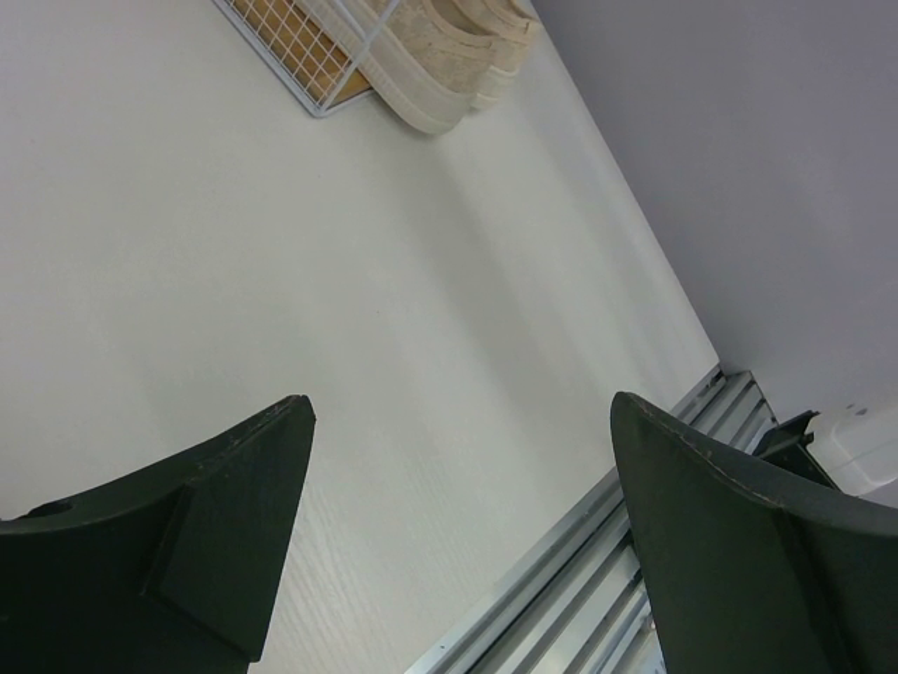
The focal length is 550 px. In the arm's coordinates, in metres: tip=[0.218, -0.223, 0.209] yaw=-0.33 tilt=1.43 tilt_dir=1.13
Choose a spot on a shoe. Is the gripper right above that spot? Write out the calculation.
Shoe: at (425, 63)
Spot straight below the gripper: (233, 522)
Offset right in the picture ≈ 0.054 m
Offset up in the picture ≈ 0.341 m
Picture right, in the arm's axes = (cos(yaw), sin(yaw)) = (cos(-0.33), sin(-0.33)) = (0.946, -0.324)
Picture up, in the arm's axes = (-sin(yaw), cos(yaw)) = (0.324, 0.946)
Move = offset right * picture right + offset up * picture up = 0.054 * (0.946, -0.324) + 0.341 * (0.324, 0.946) = (0.162, 0.305) m
New position = tip + move = (0.218, -0.223) + (0.162, 0.305) = (0.380, 0.082) m
Distance to move = sqrt(0.162^2 + 0.305^2) = 0.345 m
Lined up (within 0.02 m)? 0.345 >= 0.02, so no
